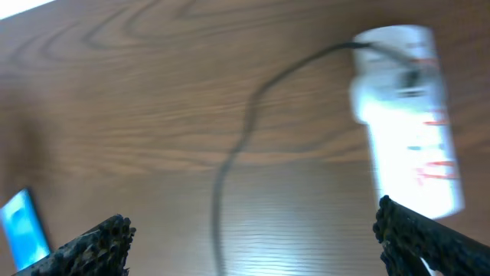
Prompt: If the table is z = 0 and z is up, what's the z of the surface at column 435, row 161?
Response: 2.5 centimetres

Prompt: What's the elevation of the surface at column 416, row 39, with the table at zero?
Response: 2.4 centimetres

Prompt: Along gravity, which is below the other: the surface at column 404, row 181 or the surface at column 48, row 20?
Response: the surface at column 48, row 20

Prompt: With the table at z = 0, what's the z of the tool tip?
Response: 22.6 centimetres

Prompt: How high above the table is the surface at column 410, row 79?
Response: 6.1 centimetres

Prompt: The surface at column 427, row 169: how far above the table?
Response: 2.7 centimetres

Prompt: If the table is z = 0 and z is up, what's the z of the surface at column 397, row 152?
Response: 2.6 centimetres

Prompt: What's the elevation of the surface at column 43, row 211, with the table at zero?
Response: 0.0 centimetres

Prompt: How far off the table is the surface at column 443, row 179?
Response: 2.4 centimetres

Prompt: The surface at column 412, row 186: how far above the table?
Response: 2.7 centimetres

